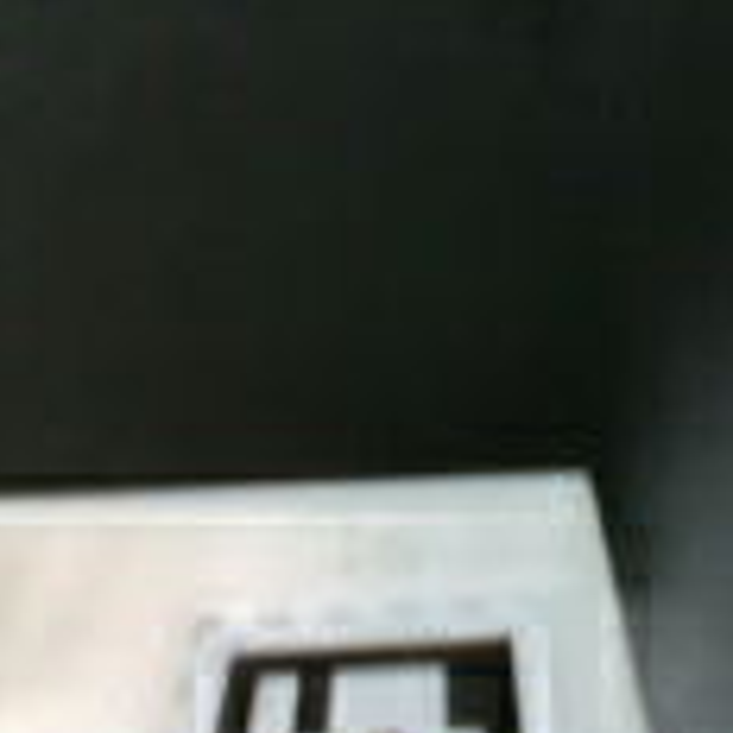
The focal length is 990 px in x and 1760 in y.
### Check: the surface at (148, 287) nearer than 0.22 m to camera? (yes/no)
yes

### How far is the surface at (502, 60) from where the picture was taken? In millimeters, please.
about 90 mm

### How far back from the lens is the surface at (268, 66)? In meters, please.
about 0.092 m

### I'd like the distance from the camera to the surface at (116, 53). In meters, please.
about 0.093 m

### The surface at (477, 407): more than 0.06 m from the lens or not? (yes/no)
yes

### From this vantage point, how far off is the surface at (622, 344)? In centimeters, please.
about 9.3 cm

